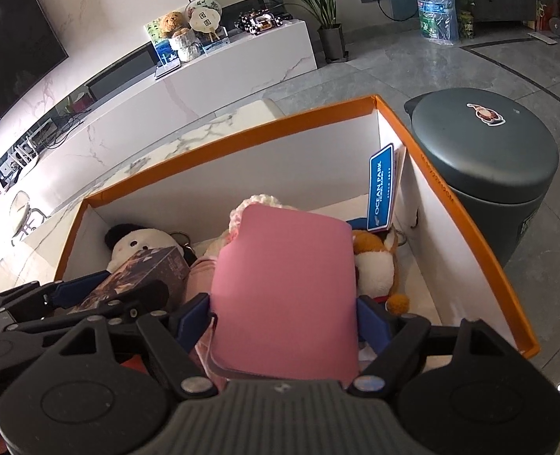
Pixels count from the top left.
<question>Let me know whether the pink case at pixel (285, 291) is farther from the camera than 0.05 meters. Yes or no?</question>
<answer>Yes.</answer>
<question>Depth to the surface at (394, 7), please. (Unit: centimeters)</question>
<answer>It's about 148.9 centimeters away.</answer>
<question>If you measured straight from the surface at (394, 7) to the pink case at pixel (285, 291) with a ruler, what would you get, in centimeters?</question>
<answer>Roughly 220.9 centimeters.</answer>
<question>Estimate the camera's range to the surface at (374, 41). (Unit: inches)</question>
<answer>61.4 inches.</answer>
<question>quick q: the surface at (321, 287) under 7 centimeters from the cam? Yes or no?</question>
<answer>No.</answer>
